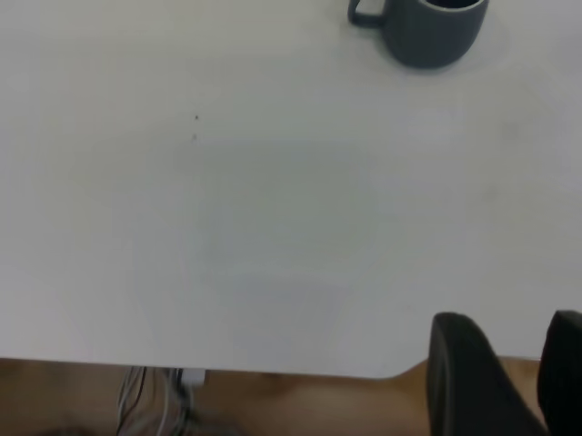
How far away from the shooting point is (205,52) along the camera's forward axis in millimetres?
564

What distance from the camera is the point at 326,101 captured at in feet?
1.803

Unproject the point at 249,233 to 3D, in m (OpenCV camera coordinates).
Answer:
(-0.044, 0.009, 0.508)

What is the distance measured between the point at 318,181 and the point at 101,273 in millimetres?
213

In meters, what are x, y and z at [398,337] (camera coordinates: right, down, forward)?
(0.088, 0.098, 0.483)

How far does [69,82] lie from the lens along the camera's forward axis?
1.807 ft

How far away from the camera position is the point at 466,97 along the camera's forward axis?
0.553 m

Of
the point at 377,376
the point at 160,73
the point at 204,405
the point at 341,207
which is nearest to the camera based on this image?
the point at 377,376

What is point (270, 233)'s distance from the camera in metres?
0.508

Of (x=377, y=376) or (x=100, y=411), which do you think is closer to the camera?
(x=377, y=376)

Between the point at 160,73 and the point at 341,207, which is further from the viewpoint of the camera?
the point at 160,73

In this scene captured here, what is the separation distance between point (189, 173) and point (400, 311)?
0.760 ft

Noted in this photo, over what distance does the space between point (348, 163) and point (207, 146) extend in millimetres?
136

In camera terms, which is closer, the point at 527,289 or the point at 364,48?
the point at 527,289

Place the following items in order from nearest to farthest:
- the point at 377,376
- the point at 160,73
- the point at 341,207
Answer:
the point at 377,376 → the point at 341,207 → the point at 160,73

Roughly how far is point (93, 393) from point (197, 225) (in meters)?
0.658

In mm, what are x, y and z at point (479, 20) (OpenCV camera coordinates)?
(167, -187, 514)

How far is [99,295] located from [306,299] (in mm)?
181

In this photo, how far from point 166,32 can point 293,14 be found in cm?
13.0

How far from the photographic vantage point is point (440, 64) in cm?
55.1

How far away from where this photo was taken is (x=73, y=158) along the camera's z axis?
0.527 meters

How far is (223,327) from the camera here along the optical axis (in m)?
0.483

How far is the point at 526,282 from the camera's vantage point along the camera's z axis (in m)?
0.498
